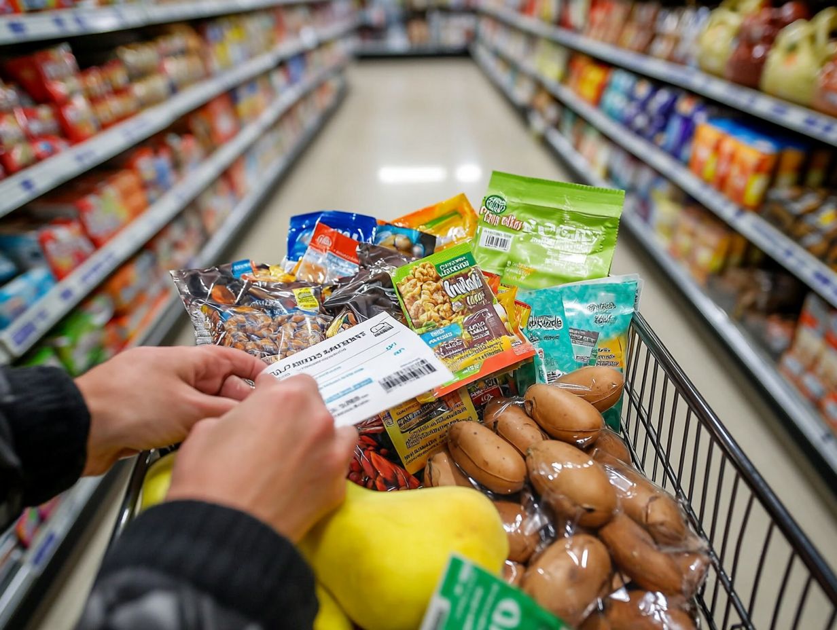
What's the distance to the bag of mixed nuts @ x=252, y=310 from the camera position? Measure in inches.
27.9 inches
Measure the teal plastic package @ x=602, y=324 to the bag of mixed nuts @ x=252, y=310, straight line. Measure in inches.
14.7 inches
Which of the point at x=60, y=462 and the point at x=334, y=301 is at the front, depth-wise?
the point at x=60, y=462
